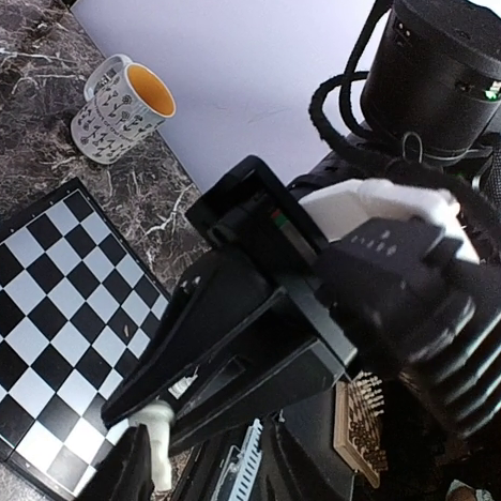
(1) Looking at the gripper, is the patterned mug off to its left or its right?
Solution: Left
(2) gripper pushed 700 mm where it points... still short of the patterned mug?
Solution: No
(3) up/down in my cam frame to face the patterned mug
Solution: Up
